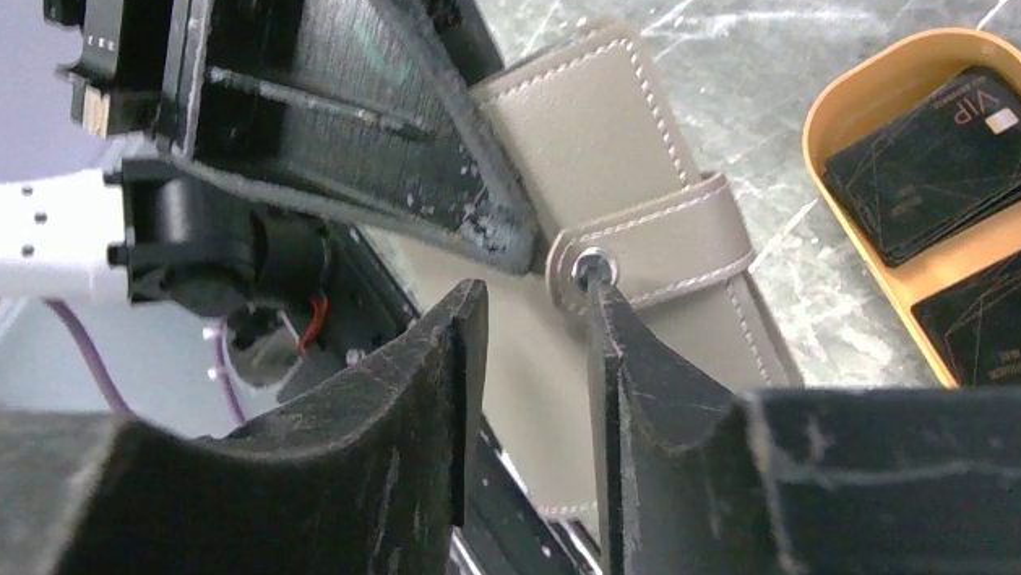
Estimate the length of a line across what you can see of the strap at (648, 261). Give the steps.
True size: about 2.1 cm
Edges: (628, 208), (664, 301)
Apparent size = sqrt((664 - 628)^2 + (301 - 208)^2) = 100 px
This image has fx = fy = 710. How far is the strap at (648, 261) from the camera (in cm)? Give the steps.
Depth = focal length * true size / apparent size = 710 * 2.1 / 100 = 14.9 cm
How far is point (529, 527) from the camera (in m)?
0.404
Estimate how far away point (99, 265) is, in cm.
36.4
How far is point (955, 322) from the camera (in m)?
0.324
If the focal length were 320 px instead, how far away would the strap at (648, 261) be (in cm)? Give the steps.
Depth = focal length * true size / apparent size = 320 * 2.1 / 100 = 6.7 cm
